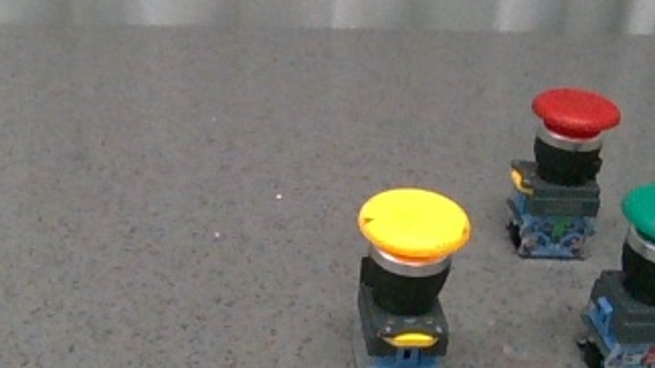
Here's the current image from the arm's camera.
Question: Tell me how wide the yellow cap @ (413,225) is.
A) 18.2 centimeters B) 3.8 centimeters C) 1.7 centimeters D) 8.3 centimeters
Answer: B

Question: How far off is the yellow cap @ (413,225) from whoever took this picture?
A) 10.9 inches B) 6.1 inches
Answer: A

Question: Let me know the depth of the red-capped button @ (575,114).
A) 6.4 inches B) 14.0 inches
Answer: B

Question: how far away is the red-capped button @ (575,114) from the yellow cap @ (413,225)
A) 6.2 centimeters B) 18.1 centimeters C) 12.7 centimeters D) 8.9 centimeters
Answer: C

